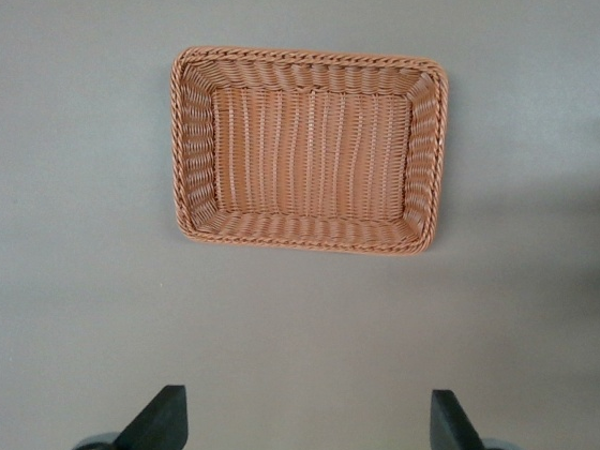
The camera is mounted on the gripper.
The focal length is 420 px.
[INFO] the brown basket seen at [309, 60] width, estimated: 24.5 centimeters.
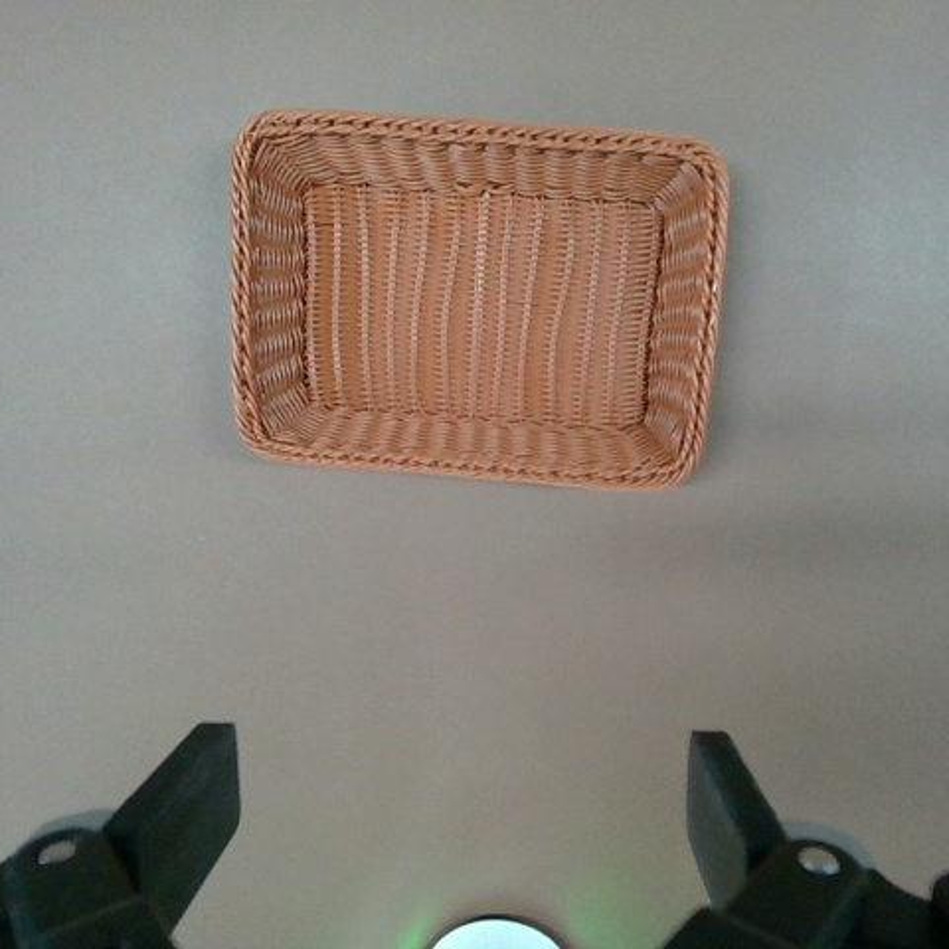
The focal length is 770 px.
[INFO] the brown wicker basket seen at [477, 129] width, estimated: 24.6 centimeters.
